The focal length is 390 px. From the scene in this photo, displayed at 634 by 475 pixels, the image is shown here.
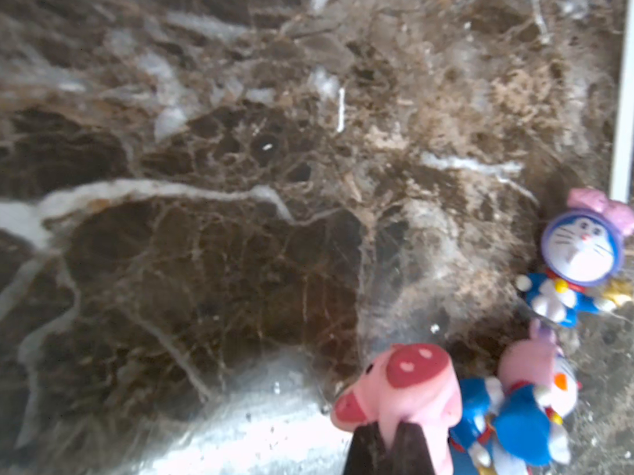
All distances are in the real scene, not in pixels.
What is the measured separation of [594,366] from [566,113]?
115 millimetres

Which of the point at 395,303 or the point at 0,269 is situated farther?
the point at 395,303

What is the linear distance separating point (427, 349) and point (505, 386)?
6.3cm

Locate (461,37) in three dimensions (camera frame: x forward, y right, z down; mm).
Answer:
(130, 52, -67)

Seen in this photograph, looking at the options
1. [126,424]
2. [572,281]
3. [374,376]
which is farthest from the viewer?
[572,281]

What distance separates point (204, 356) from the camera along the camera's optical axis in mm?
118

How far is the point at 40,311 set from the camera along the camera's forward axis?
10.6 centimetres

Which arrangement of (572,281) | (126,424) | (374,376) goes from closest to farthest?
(374,376) < (126,424) < (572,281)

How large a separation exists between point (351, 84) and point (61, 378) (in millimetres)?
106

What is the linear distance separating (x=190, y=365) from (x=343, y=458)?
6.0cm

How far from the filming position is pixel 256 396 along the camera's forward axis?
123 mm

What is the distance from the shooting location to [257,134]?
0.114m

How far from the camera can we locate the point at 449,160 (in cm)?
13.4

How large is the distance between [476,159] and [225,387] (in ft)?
0.361

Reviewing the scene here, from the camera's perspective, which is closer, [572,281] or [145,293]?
[145,293]

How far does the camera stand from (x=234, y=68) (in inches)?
4.35

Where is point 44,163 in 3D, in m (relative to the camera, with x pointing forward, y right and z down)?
(0.102, -0.061, -0.016)

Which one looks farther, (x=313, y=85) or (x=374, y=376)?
(x=313, y=85)

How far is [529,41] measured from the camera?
13.9 cm

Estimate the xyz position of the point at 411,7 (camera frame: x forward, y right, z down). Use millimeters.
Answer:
(123, 32, -72)

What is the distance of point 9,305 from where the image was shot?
104mm

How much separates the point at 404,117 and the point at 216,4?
0.062 meters

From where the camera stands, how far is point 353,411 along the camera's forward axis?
0.321 feet
